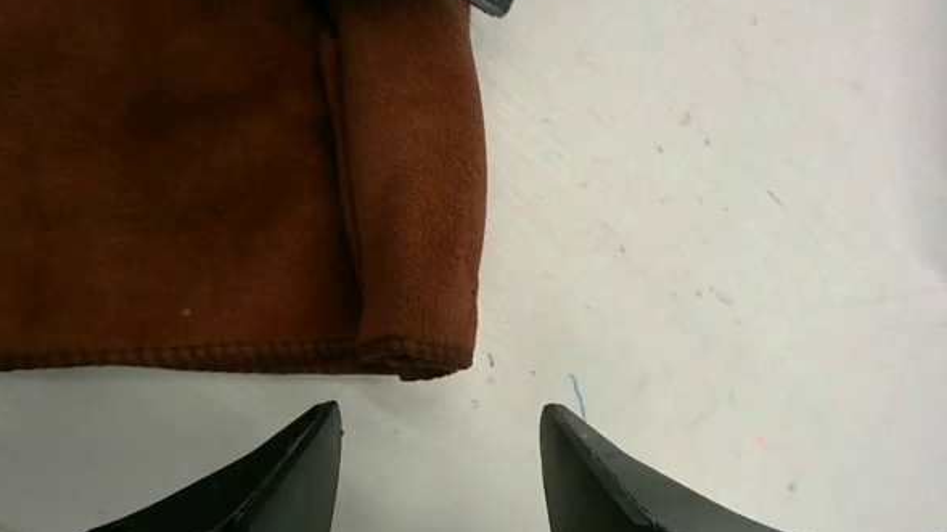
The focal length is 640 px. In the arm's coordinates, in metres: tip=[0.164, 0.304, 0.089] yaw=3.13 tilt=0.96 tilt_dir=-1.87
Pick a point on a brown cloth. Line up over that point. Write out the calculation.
Brown cloth: pixel (201, 158)
Where the gripper would land: (355, 400)
Gap right in the picture ~ -0.052 m
Gap up in the picture ~ 0.074 m
Picture right, in the arm's axes = (cos(yaw), sin(yaw)) = (cos(3.13), sin(3.13)) = (-1.000, 0.012)
Picture up, in the arm's axes = (-sin(yaw), cos(yaw)) = (-0.012, -1.000)
Move = gap right * picture right + gap up * picture up = -0.052 * (-1.000, 0.012) + 0.074 * (-0.012, -1.000) = (0.051, -0.075) m
Target = tip + move = (0.164, 0.304) + (0.051, -0.075) = (0.215, 0.229) m
Length of the move = sqrt(0.051**2 + (-0.075)**2) = 0.091 m
Lined up already (within 0.02 m)? 0.091 >= 0.02, so no
